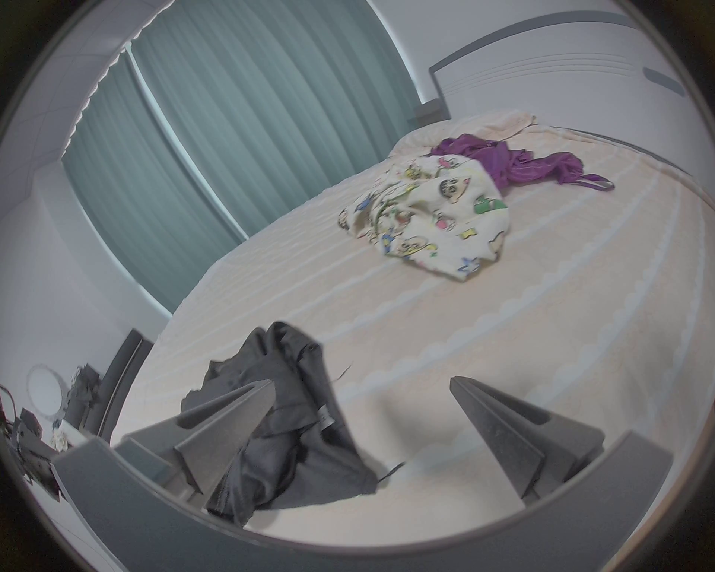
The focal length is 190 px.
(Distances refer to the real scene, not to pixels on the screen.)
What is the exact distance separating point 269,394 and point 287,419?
0.09 metres

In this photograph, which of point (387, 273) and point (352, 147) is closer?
point (387, 273)

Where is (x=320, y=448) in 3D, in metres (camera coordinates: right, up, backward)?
(-0.029, -0.127, -0.123)

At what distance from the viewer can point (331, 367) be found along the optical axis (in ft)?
0.65

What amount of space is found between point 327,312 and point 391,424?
0.548 feet

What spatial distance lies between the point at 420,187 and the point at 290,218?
0.87 meters

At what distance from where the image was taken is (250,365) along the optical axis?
0.624 ft

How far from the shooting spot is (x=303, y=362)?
202 mm

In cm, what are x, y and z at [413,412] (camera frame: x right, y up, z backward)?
(4.4, -9.8, -13.1)

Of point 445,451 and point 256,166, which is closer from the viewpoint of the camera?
point 445,451

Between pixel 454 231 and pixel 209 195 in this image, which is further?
pixel 209 195

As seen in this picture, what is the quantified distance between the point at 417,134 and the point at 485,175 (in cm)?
85.6

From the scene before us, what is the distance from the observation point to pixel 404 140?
92.0cm

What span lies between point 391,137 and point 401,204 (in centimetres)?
144.8

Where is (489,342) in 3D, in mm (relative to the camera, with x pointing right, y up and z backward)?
(112, -48, -141)

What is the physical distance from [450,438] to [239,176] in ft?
5.75

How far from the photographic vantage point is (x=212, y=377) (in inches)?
9.48

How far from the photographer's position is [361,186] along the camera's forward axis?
73.5 cm

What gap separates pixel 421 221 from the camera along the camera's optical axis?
24.5cm

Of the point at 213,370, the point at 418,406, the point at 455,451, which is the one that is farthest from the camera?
the point at 213,370

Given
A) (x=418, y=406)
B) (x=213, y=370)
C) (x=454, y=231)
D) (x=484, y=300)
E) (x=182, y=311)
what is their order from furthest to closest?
(x=182, y=311), (x=213, y=370), (x=454, y=231), (x=484, y=300), (x=418, y=406)

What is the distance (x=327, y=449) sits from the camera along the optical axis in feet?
0.40

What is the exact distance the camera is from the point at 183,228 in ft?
4.38
